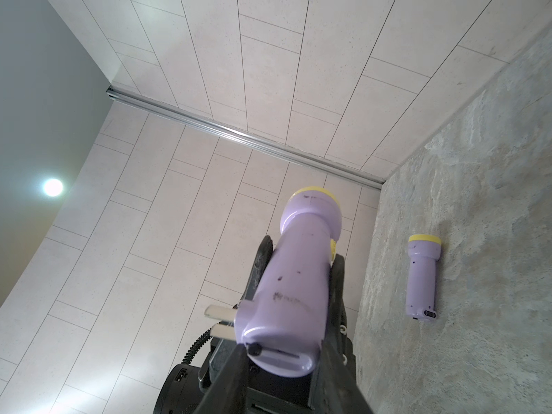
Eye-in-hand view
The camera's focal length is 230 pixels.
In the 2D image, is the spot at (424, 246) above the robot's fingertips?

yes

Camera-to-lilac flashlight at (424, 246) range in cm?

about 36.7 centimeters

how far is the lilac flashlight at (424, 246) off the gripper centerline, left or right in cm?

right 22.7 centimeters

